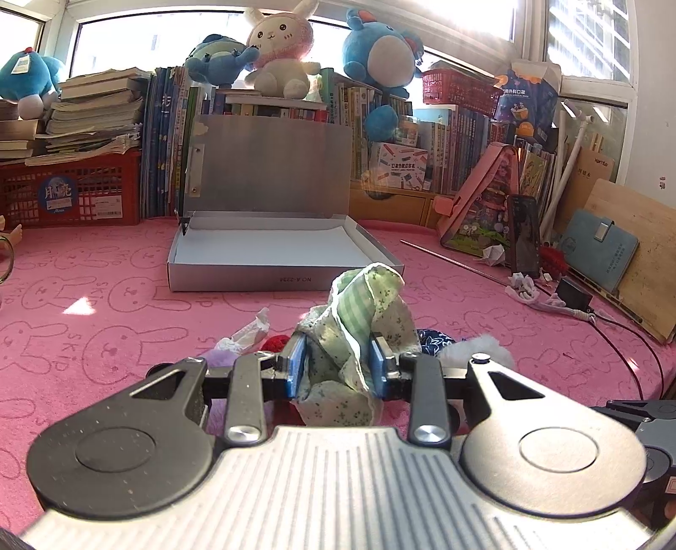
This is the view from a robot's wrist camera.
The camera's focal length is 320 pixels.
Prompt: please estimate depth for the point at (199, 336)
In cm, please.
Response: approx. 26.9 cm

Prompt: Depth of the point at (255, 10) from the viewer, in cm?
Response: approx. 56.4 cm

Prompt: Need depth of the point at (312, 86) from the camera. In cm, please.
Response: approx. 62.1 cm

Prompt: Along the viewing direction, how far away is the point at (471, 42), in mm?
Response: approx. 718 mm

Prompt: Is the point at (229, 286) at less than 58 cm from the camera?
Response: yes

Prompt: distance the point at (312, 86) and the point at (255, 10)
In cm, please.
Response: approx. 27.3 cm

